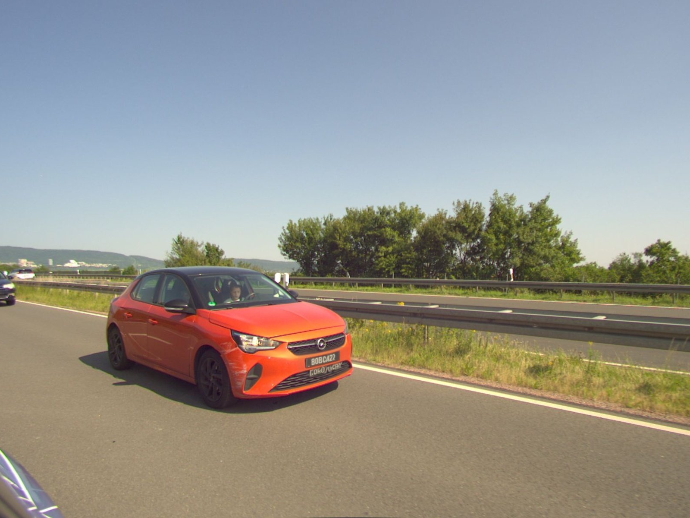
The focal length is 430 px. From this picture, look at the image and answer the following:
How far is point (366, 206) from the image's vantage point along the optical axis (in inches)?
1211

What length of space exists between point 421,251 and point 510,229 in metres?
5.87

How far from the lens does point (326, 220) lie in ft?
114

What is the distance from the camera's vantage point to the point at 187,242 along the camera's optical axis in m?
51.1

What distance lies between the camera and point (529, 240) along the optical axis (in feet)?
77.3

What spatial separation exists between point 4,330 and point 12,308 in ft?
24.1

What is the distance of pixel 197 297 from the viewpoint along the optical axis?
6.54 m

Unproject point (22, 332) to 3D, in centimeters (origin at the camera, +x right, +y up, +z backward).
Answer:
(-726, -161, -988)

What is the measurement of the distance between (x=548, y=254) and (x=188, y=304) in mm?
21986

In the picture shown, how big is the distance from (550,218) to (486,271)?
5.18m

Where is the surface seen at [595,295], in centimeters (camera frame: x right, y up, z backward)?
(1213, -171, -2057)

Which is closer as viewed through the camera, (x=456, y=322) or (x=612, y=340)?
(x=612, y=340)

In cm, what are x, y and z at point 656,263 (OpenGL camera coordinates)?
(1466, -22, -1989)

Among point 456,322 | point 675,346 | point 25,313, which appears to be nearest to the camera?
point 675,346

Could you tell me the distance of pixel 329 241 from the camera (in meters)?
35.2

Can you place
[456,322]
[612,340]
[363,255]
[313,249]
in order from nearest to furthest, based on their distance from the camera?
1. [612,340]
2. [456,322]
3. [363,255]
4. [313,249]

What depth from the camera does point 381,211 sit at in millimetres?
30726

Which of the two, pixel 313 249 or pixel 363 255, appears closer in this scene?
pixel 363 255

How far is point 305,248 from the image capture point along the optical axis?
33681 millimetres

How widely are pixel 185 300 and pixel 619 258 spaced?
2180 centimetres

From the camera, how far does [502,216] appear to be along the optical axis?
84.3ft

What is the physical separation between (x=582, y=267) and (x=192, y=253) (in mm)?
39334

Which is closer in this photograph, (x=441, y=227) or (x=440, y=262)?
(x=441, y=227)
